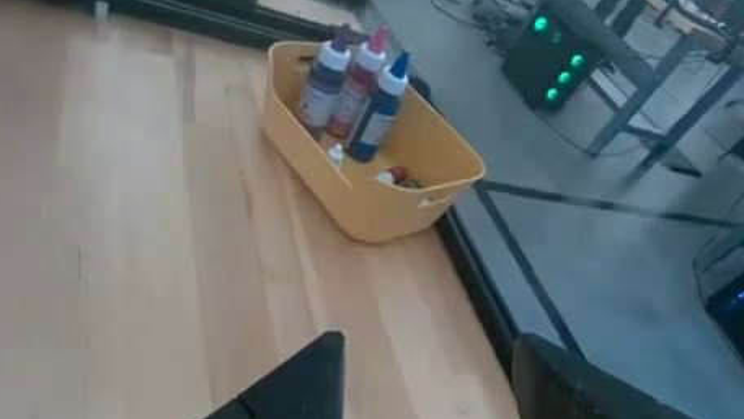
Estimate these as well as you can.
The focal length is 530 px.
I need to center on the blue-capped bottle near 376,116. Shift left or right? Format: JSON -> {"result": "left"}
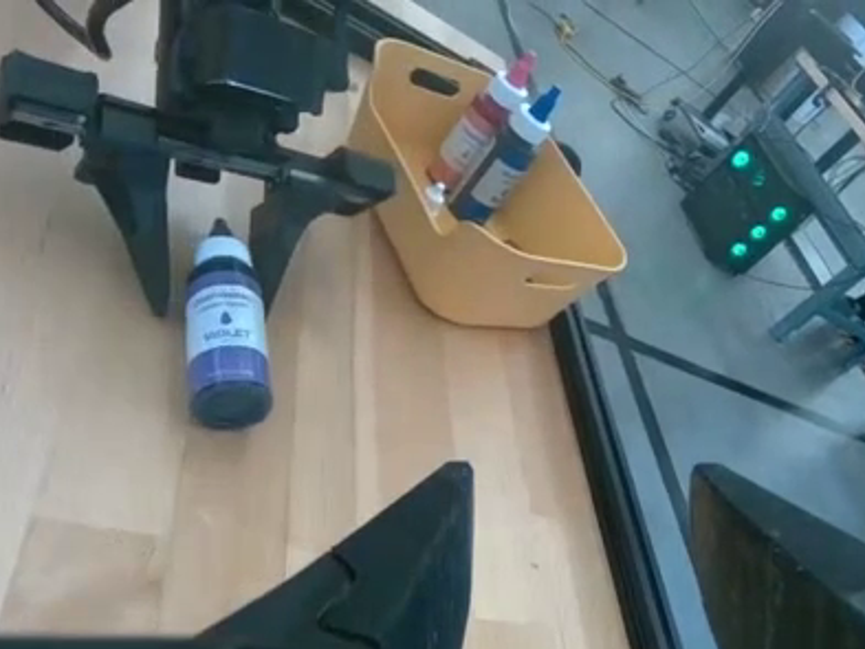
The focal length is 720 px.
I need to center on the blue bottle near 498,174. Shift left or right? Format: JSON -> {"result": "left"}
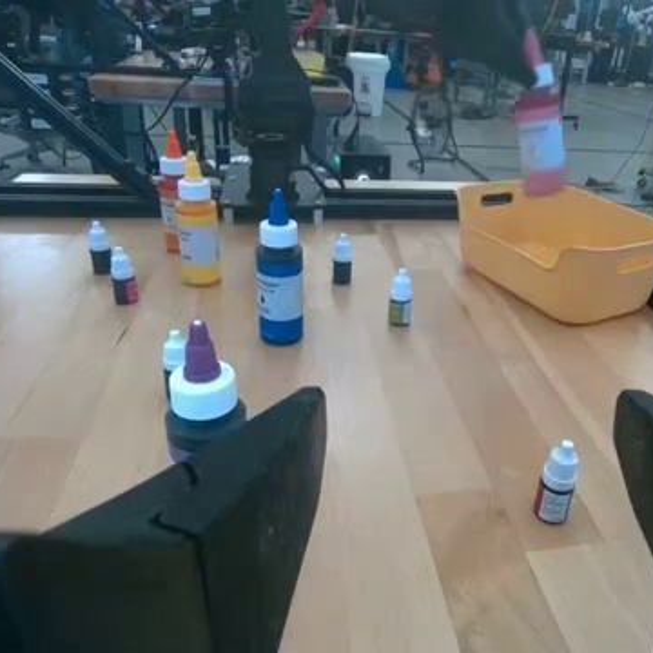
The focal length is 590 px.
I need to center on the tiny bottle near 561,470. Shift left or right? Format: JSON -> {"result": "right"}
